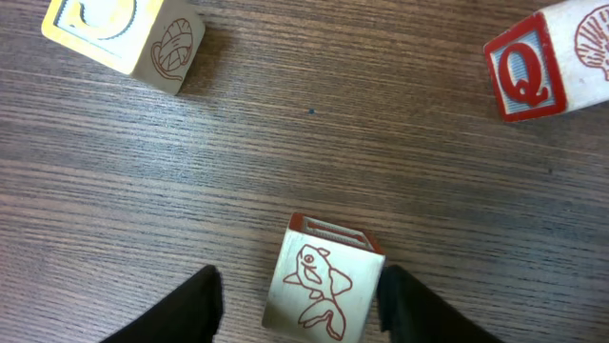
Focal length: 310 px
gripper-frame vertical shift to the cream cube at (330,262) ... 8 mm up
